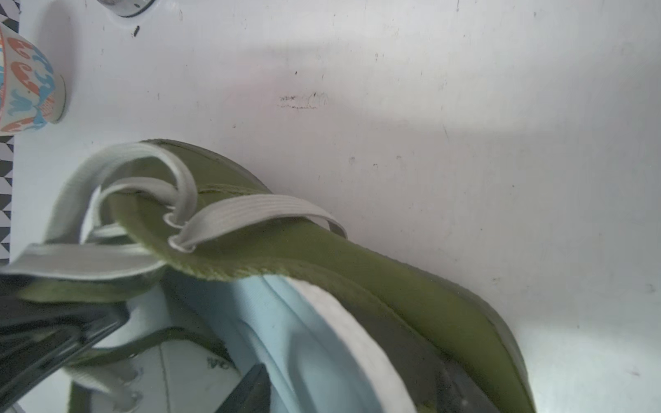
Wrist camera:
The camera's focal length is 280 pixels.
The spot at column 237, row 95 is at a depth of 8.1 inches.
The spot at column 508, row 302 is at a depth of 5.2 inches.
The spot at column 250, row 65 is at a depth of 7.9 inches.
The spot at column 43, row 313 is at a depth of 3.6 inches.
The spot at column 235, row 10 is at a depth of 8.3 inches.
